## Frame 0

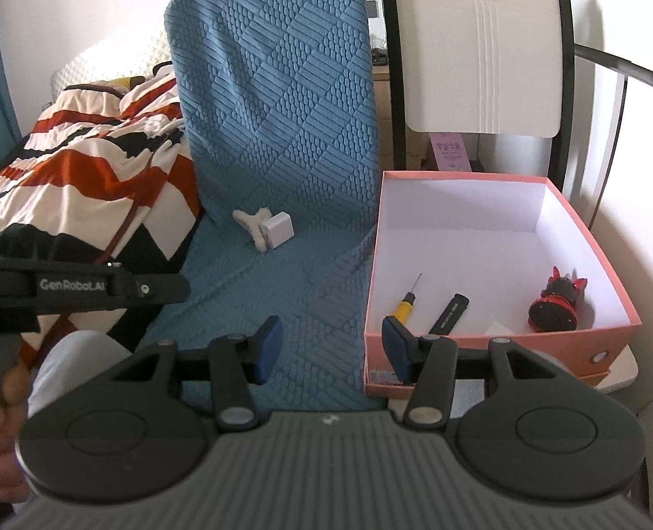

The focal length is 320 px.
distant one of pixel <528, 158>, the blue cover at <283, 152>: Pixel <528, 158>.
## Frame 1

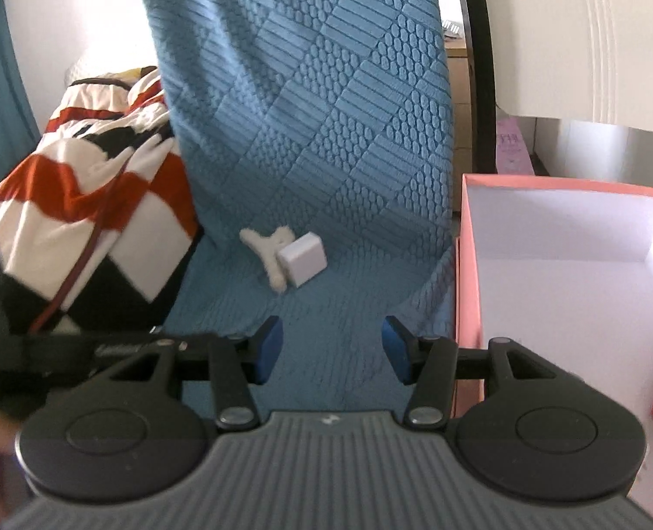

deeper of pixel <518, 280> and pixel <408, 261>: Pixel <408, 261>.
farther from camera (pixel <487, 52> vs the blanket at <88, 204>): The blanket at <88, 204>.
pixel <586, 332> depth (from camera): 25.2 cm.
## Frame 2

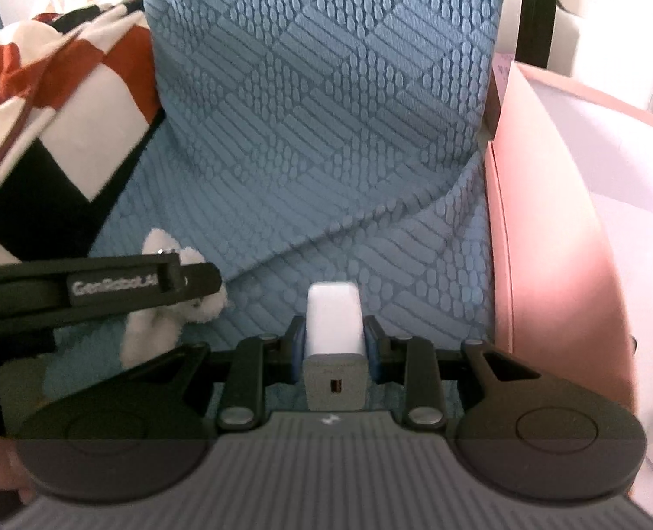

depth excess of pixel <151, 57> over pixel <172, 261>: 14.9 cm.
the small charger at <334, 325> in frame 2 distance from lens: 12.5 cm.
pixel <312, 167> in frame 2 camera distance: 31.0 cm.
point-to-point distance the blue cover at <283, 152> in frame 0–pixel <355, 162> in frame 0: 12.8 cm.
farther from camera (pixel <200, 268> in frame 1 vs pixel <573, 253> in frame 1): Pixel <200, 268> in frame 1.
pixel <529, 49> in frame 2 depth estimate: 19.5 cm.
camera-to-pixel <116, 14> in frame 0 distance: 103.4 cm.
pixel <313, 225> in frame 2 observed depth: 26.6 cm.
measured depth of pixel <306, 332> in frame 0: 42.9 cm.
